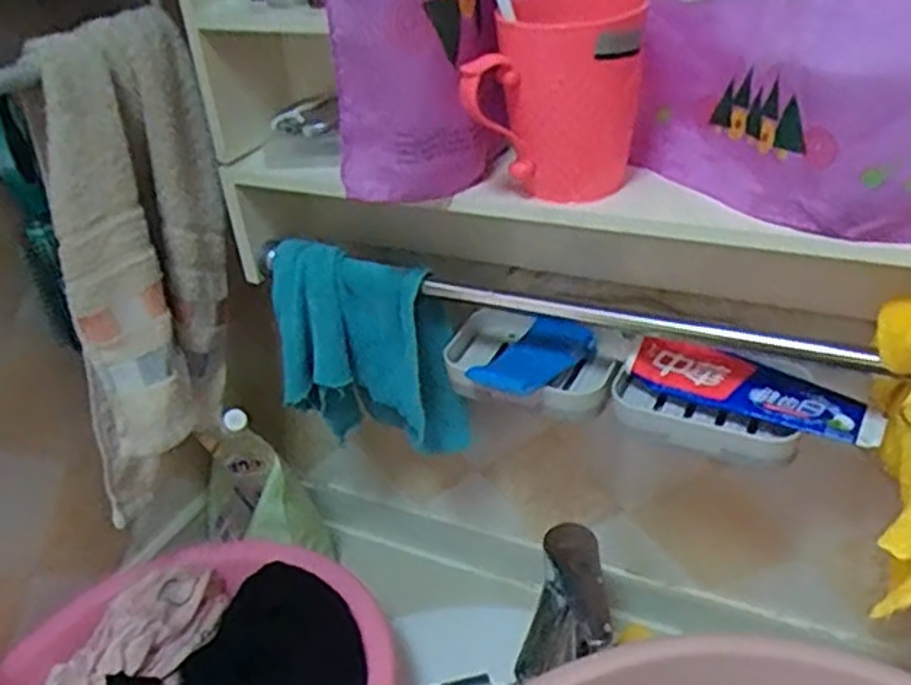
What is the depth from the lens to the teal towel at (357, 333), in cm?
66.8
